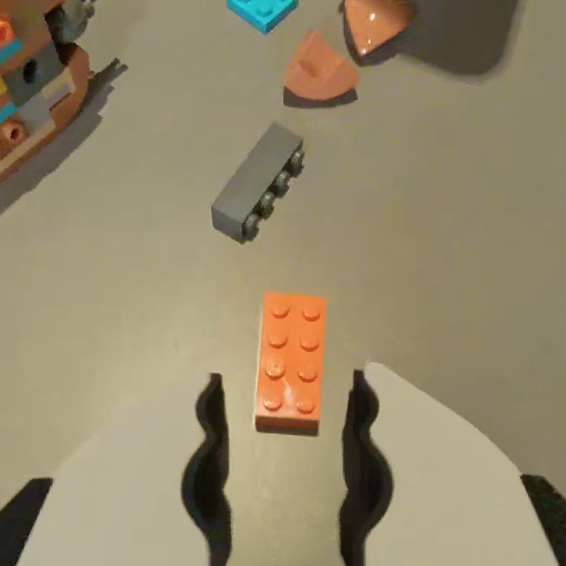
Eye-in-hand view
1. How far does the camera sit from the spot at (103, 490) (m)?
~0.086 m
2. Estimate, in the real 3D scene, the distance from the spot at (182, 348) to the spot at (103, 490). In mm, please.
~68 mm
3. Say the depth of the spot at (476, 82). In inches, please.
~7.8 in
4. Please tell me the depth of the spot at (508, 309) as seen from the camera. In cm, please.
~16.4 cm
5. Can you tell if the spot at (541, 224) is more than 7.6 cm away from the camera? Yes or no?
Yes
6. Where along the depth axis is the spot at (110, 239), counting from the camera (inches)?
~6.6 in
